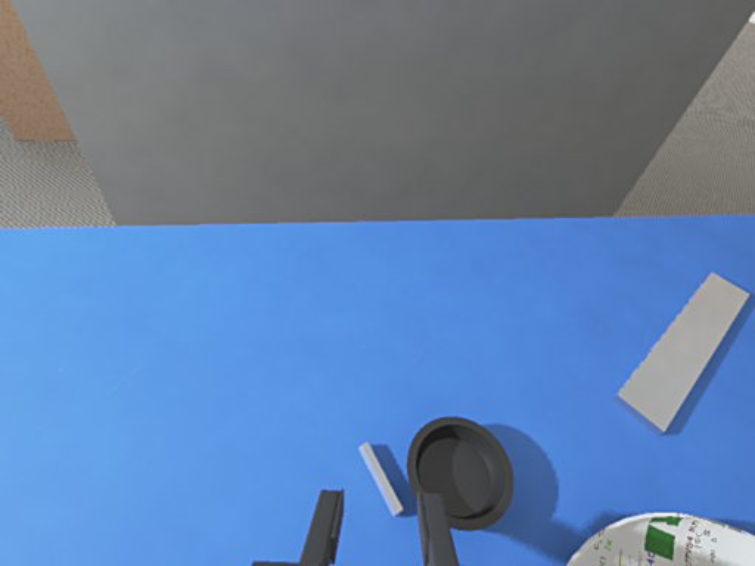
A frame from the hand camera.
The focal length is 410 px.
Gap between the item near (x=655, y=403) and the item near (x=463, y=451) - 9 cm
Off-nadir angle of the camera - 42°
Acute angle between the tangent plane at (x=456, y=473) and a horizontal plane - 0°
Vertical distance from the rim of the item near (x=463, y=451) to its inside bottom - 1 cm
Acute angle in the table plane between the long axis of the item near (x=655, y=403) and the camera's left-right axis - 42°
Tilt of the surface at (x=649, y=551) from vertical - 64°
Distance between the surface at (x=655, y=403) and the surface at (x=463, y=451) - 13 cm
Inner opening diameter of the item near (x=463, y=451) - 5 cm
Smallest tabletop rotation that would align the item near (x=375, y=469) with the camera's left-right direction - 61°
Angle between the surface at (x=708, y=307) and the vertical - 90°
